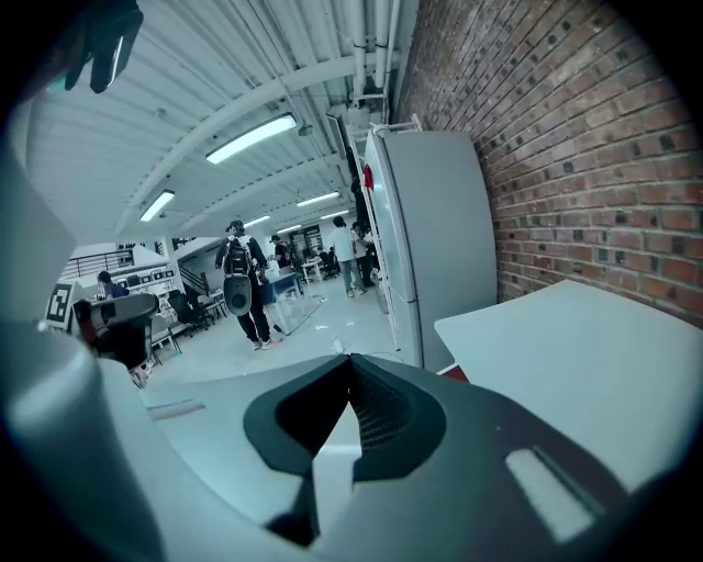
Q1. From the camera, how far is the spot at pixel (244,293) in m? Reply in plain English.
A1. Measured from the camera, the spot at pixel (244,293) is 1.71 m away.

Q2. checking depth order, the spot at pixel (226,205) or the spot at pixel (287,125) nearer the camera? Reply in plain English.
A2. Looking at the spot at pixel (226,205) and the spot at pixel (287,125), what sits nearer the lens is the spot at pixel (287,125).

Q3. Kindly provide the distance between the spot at pixel (226,205) and the spot at pixel (338,317). Measure in m. Reply in plain English.
A3. Taking depth into account, the spot at pixel (226,205) and the spot at pixel (338,317) are 3.55 m apart.

Q4. For this image, determine the depth of the spot at pixel (367,199). Measure in m. Reply in plain English.
A4. Seen from the camera, the spot at pixel (367,199) lies at a depth of 1.20 m.

Q5. The spot at pixel (367,199) from the spot at pixel (287,125), distance in m? Reply in plain English.
A5. The actual distance between the spot at pixel (367,199) and the spot at pixel (287,125) is close to 1.35 m.

Q6. Determine whether the spot at pixel (265,335) is positioned farther from the camera than the spot at pixel (338,317). Return a boolean.
A6. False

Q7. Estimate the real-world distance between the spot at pixel (244,293) and the spot at pixel (265,335). Measure in m. Reply in plain English.
A7. The spot at pixel (244,293) and the spot at pixel (265,335) are 0.60 m apart.

Q8. What's the depth to the spot at pixel (427,150) in m? Reply in plain English.
A8. The camera sees the spot at pixel (427,150) at a depth of 0.64 m.

